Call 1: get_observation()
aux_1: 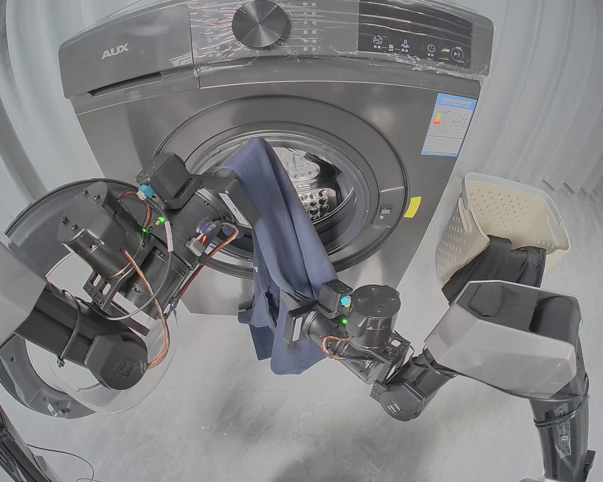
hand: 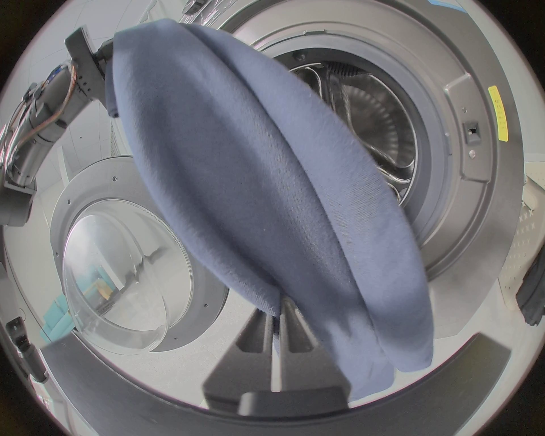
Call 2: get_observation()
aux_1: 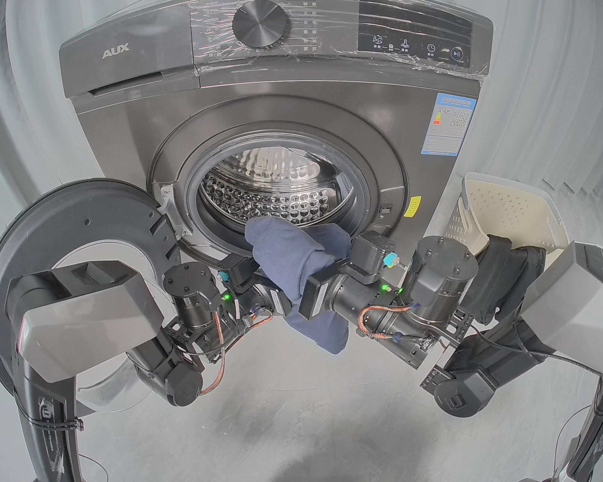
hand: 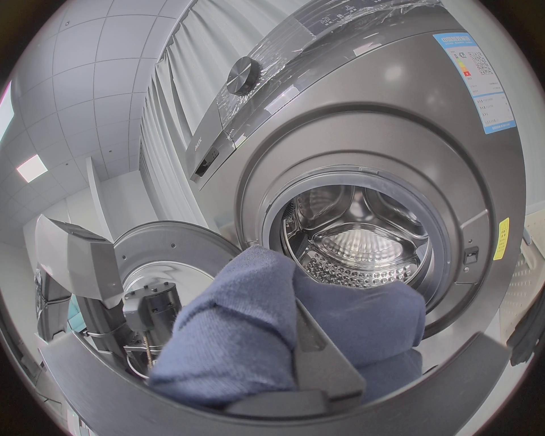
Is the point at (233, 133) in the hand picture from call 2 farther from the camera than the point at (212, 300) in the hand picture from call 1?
No
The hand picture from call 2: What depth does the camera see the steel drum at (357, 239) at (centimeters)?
About 47.7 centimetres
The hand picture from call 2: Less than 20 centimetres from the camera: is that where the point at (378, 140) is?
Yes
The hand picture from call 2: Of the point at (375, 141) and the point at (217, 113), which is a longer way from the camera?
The point at (217, 113)
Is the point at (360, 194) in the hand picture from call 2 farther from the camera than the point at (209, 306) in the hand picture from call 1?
Yes
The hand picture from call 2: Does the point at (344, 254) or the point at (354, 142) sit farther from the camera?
The point at (344, 254)
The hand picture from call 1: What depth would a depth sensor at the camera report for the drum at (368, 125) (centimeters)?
About 31.3 centimetres
